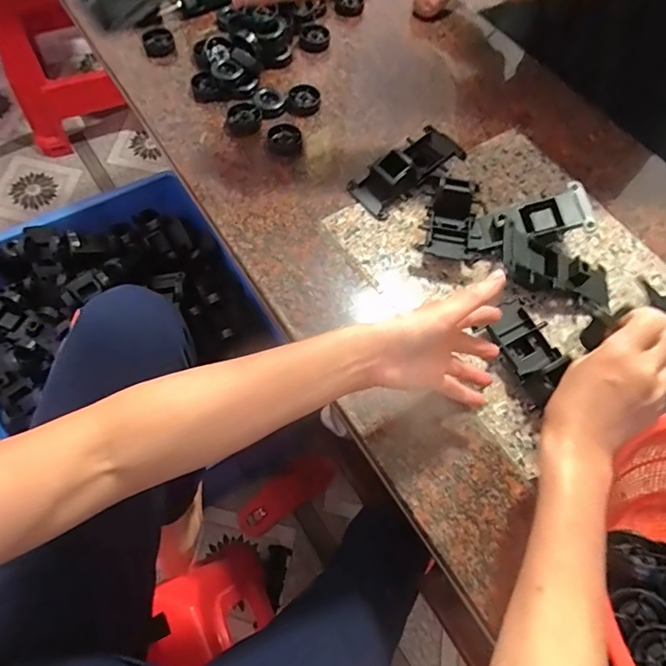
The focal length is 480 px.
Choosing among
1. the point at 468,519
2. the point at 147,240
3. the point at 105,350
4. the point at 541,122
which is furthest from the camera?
the point at 147,240

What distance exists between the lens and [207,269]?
923 mm

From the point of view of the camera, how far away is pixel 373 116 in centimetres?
70.5

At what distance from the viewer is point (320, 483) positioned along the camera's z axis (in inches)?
41.42

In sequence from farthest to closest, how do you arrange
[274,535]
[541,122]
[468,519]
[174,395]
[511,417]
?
[274,535] → [541,122] → [511,417] → [468,519] → [174,395]

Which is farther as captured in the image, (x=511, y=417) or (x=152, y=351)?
(x=511, y=417)

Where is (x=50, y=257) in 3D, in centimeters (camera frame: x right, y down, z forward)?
(-52.0, -13.9, 88.5)

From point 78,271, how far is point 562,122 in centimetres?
85.9

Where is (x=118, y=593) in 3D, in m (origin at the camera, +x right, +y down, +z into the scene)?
(-0.203, 0.246, 0.450)

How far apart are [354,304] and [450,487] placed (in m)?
0.22

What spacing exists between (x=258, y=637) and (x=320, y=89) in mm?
713

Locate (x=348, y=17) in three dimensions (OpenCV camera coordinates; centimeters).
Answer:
(2.5, -53.5, 82.5)

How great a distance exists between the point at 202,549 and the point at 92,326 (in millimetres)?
764

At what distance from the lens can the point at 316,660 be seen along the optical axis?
18.70 inches

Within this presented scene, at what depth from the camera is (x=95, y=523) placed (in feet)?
1.44

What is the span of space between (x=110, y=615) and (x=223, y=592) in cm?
27.2

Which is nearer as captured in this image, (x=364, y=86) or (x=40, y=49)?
(x=364, y=86)

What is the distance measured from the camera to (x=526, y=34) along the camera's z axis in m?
0.83

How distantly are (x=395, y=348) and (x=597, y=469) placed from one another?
168 mm

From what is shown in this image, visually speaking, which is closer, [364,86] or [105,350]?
[105,350]

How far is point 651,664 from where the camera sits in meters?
0.34

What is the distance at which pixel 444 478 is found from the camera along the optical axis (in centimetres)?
46.4

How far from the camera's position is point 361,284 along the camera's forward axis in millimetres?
565
